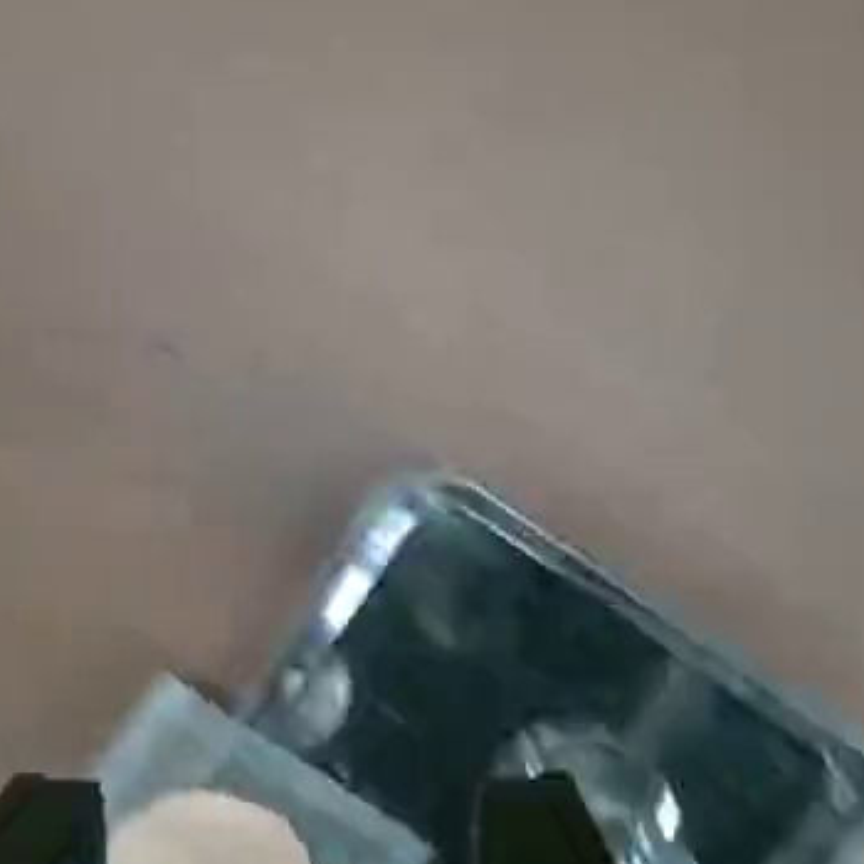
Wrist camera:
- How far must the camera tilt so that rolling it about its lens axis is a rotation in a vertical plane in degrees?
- Approximately 84°
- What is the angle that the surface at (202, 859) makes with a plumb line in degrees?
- Approximately 75°
